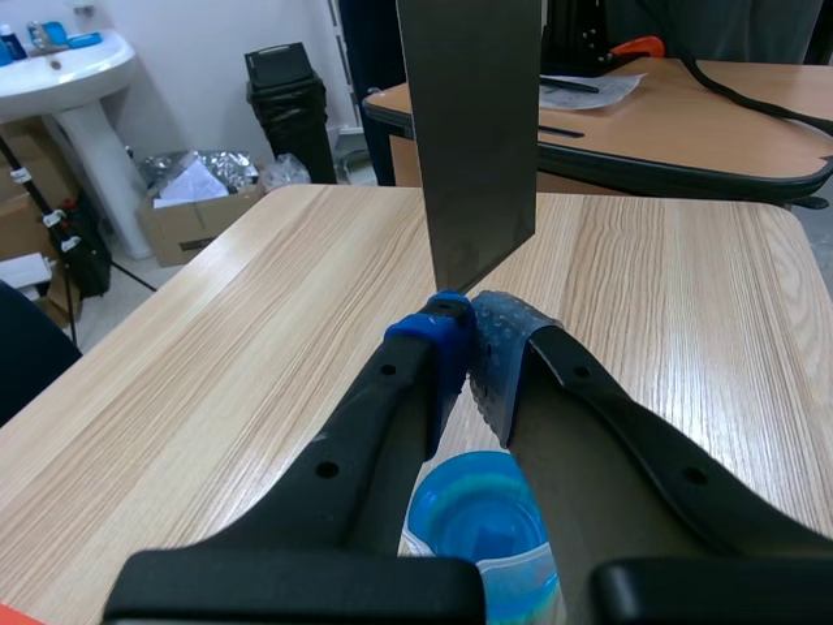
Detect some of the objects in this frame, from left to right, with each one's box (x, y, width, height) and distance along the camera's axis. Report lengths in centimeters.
- white pedestal sink: [0, 31, 151, 228], 178.3 cm
- cardboard box: [0, 117, 79, 91], 189.6 cm
- cardboard box: [0, 194, 57, 66], 171.8 cm
- metal faucet: [27, 21, 42, 35], 195.9 cm
- cardboard box: [36, 263, 46, 65], 168.3 cm
- cardboard box: [137, 185, 127, 82], 198.5 cm
- white paper sheet: [159, 159, 70, 44], 198.9 cm
- black trash bin: [246, 43, 90, 141], 204.9 cm
- clear plastic bag: [260, 154, 51, 39], 212.2 cm
- blue plastic cup: [403, 452, 155, 170], 27.0 cm
- white paper sheet: [540, 74, 107, 37], 76.2 cm

